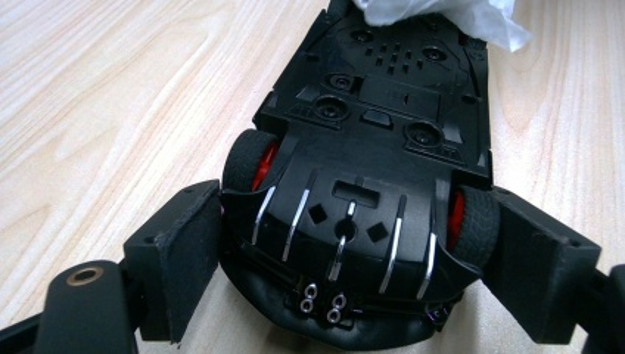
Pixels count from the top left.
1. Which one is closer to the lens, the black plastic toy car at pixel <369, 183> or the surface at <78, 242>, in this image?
The black plastic toy car at pixel <369, 183> is nearer the lens.
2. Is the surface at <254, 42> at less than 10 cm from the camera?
No
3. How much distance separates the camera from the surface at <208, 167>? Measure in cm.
13.1 cm from the camera.
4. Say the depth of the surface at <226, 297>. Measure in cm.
10.4 cm from the camera.
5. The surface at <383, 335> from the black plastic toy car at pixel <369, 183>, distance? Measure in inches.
Close to 1.4 in.
